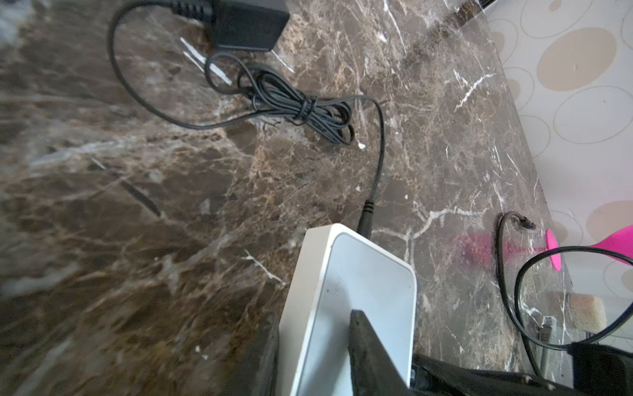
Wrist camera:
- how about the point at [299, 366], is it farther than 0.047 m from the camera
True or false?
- true
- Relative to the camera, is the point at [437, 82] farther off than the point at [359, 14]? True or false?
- true
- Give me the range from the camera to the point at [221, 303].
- 0.090 m
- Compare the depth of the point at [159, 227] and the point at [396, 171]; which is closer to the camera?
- the point at [159, 227]
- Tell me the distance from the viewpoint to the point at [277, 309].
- 0.103 m
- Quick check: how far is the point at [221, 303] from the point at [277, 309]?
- 0.026 m
